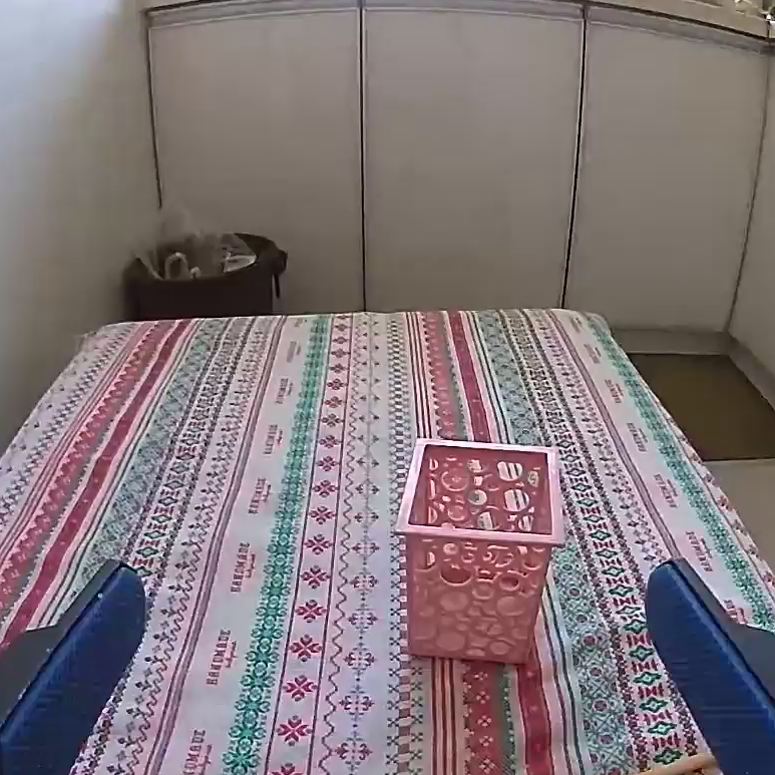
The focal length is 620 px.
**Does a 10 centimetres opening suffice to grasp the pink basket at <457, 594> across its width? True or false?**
True

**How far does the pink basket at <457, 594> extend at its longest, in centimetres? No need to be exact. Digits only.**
12

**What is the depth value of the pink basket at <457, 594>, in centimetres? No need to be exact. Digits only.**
29

